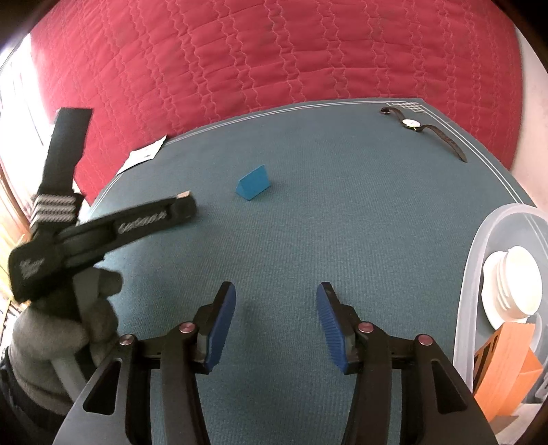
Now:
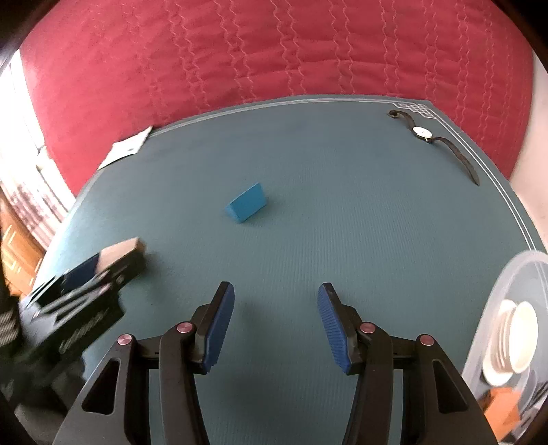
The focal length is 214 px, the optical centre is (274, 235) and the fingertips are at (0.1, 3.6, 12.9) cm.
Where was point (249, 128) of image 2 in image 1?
[256, 132]
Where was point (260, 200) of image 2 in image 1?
[265, 180]
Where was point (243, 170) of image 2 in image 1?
[250, 162]
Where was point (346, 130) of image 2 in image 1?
[341, 127]
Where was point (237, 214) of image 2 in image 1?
[246, 192]
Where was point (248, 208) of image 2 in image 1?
[255, 187]
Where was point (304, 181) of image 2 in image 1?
[304, 167]
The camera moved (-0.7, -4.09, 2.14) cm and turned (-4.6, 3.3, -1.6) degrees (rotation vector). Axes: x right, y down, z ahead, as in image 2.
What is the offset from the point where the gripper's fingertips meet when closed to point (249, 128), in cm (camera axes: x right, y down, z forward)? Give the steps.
In image 1: (256, 132)
Lens distortion: too large to triangulate
Estimated depth ~ 28.6 cm
Right of the camera ~ -3.6 cm
Down from the camera ~ -15.8 cm
From the fingertips = (right, down, depth) - fingertips = (-3.6, -15.8, 28.6) - (0.1, 3.6, 12.9) = (-3.7, -19.4, 15.7) cm
Would closing now pinch that exact spot? no
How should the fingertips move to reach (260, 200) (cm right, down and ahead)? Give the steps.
In image 1: (265, 180)
Lens distortion: small
With the camera's turn undone = (265, 180) rotated by (4.6, -3.3, 1.6) degrees = (254, 161)
Disparity in y = 161 - 200 = -39 px
Pixels from centre = 161 - 235 = -74 px
Depth = (focal length * move down - pixels from centre * move ahead) / disparity = (214 * (-4.09) - (-74) * 2.14) / (-39) = (-875.26 - (-158.36)) / (-39) = -716.9 / (-39) = 18.4 cm
Right of the camera = (x - centre x) * depth / focal length = (260 - 274) * 18.4 / 214 = -1.2 cm
Down from the camera = (y - centre y) * depth / focal length = (200 - 235) * 18.4 / 214 = -3.0 cm
From the fingertips = (right, down, depth) - fingertips = (-1.2, -3.0, 18.4) - (0.1, 3.6, 12.9) = (-1.3, -6.6, 5.5) cm
Would closing now pinch that exact spot? no
